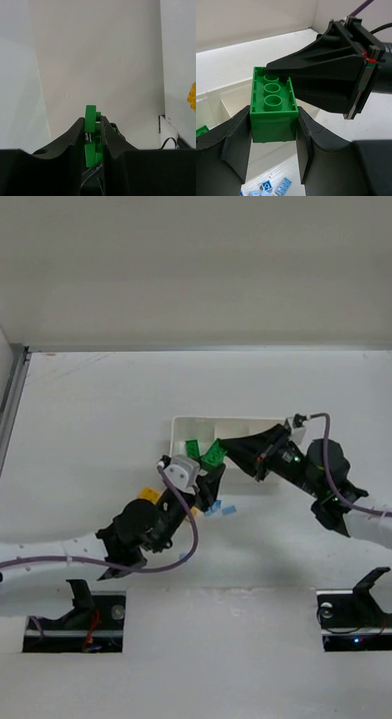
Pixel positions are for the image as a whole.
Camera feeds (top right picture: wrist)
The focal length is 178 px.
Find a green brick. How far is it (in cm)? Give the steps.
Pixel: (272, 131)
Endpoints: (250, 104), (296, 104)
Span in the image = 296 − 250 = 46 px
Actual span ≈ 3.1 cm
Distance from the camera = focal length × actual span / span in the image = 178 × 3.1 / 46 = 12.0 cm
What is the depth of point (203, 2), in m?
0.535
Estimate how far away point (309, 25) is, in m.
0.877
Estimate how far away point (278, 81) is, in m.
0.151
